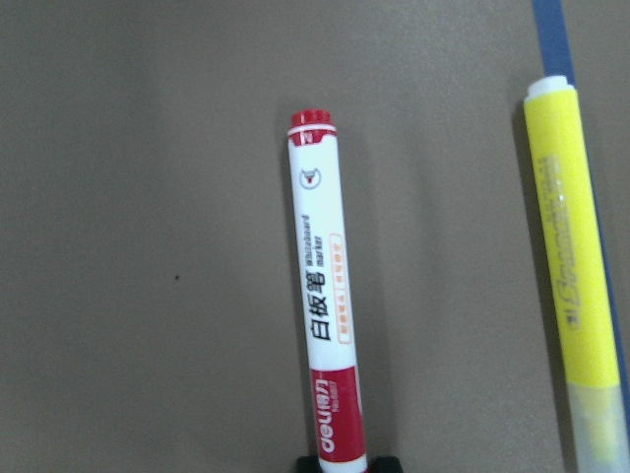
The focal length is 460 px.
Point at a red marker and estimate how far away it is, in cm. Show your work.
Pixel: (325, 314)
Edges: (302, 294), (349, 289)
Size in pixels = √((349 - 302)² + (294 - 289)²) = 47 px
True size ≈ 1.4 cm
Distance from the camera = focal length · true size / size in pixels = 460 · 1.4 / 47 = 13.7 cm
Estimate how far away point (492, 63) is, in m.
0.153
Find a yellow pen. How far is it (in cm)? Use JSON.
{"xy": [575, 297], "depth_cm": 14.1}
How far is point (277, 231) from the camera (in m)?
0.152
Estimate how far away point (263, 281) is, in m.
0.151
